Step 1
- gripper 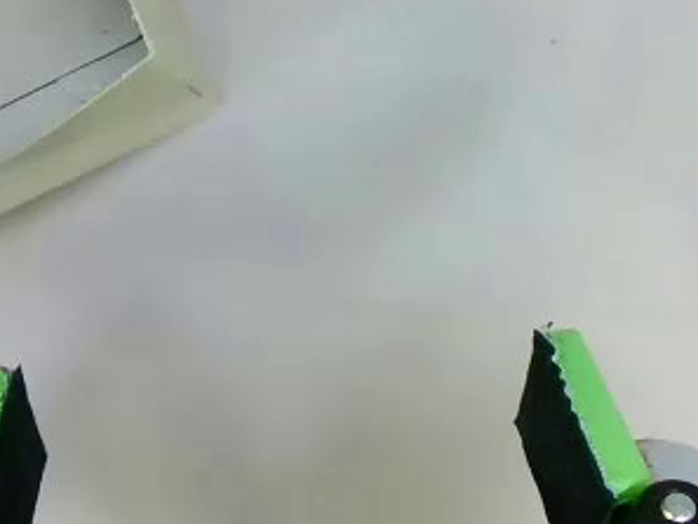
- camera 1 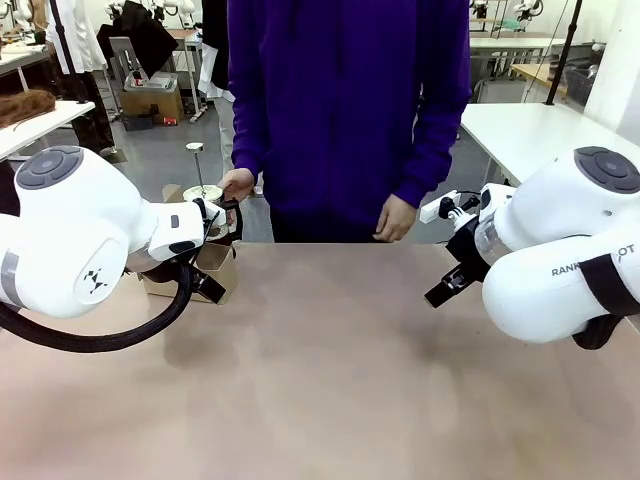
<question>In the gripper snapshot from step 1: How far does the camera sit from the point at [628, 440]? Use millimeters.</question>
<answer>110 millimeters</answer>
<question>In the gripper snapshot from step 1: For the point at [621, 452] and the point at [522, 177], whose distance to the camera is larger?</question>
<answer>The point at [522, 177]</answer>
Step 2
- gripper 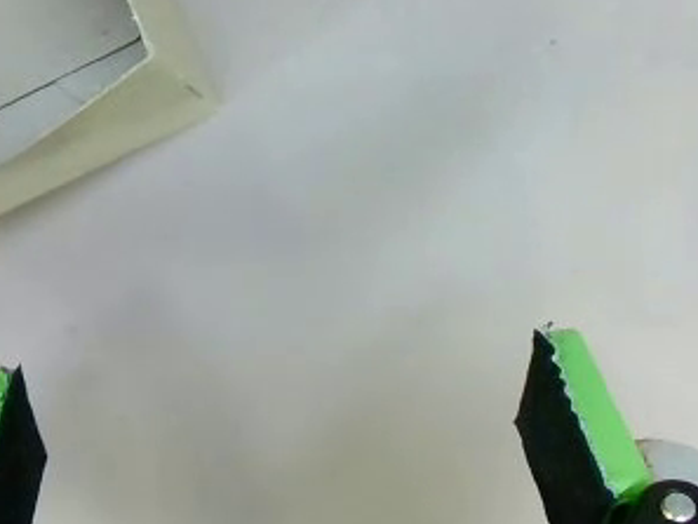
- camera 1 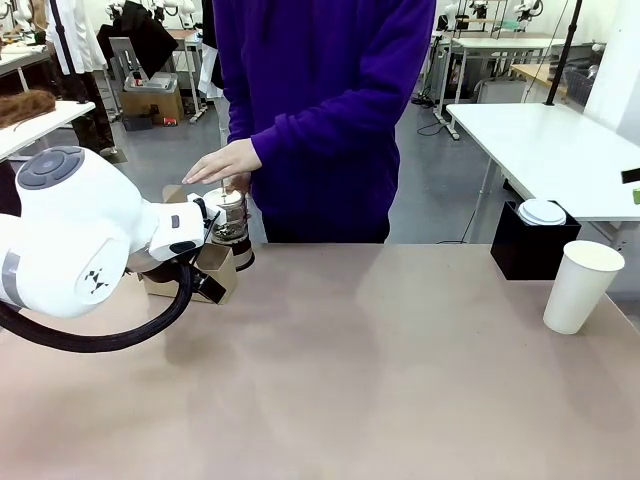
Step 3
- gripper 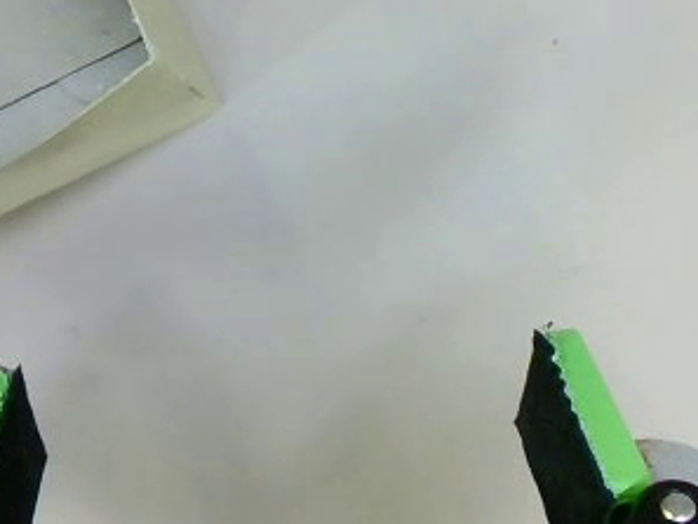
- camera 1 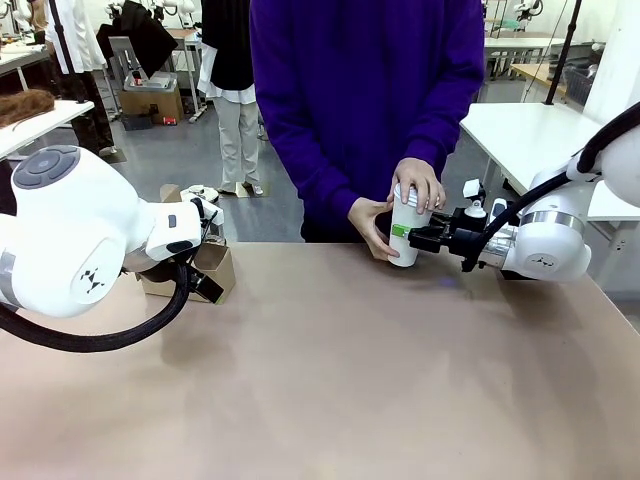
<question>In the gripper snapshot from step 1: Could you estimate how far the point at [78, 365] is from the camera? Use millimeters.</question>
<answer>235 millimeters</answer>
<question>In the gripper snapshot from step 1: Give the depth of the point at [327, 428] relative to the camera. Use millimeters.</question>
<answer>236 millimeters</answer>
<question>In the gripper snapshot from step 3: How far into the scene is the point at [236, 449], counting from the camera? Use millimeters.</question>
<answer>237 millimeters</answer>
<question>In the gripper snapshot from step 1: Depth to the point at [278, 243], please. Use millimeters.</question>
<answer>233 millimeters</answer>
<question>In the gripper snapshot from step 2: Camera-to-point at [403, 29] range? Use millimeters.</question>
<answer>231 millimeters</answer>
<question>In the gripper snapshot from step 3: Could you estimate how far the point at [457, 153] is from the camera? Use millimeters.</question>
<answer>232 millimeters</answer>
